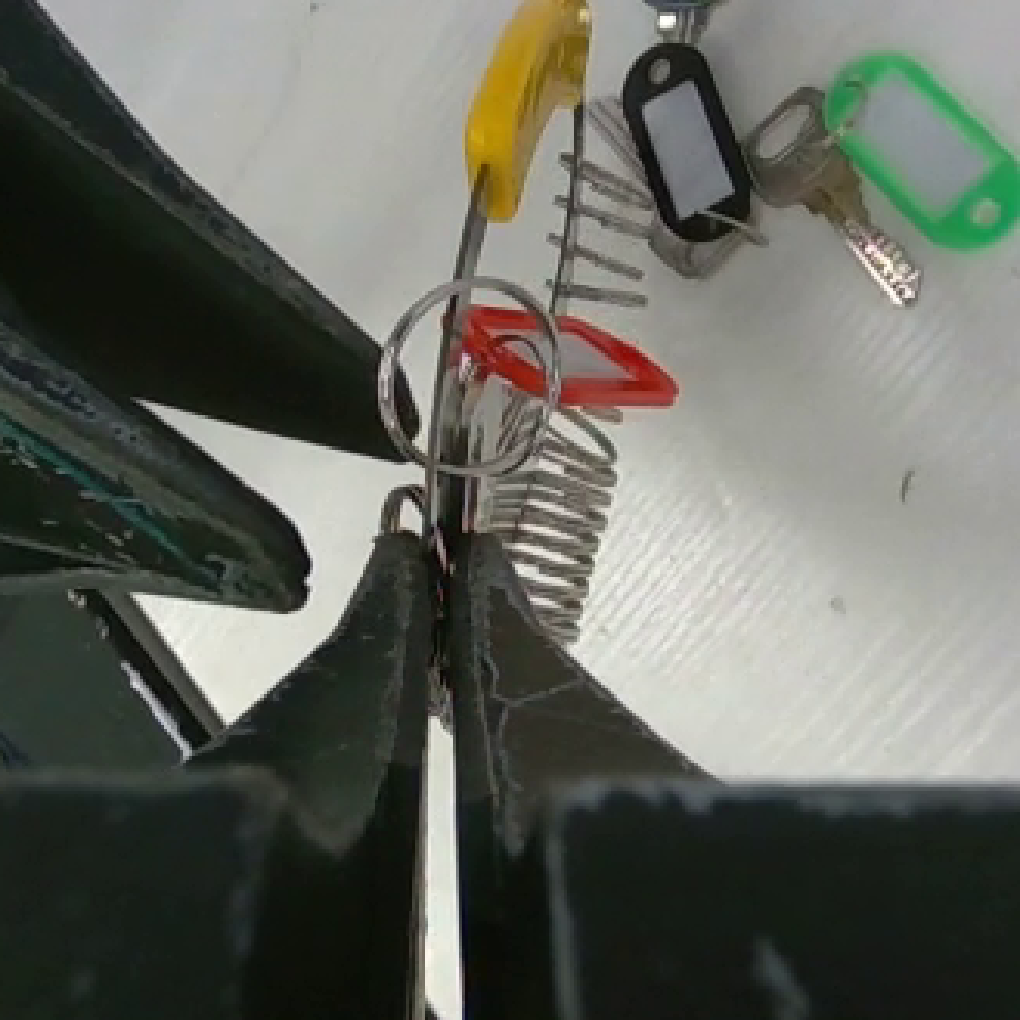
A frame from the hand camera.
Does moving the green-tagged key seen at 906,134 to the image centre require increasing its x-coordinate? No.
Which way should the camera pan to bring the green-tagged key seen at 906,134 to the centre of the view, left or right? Right.
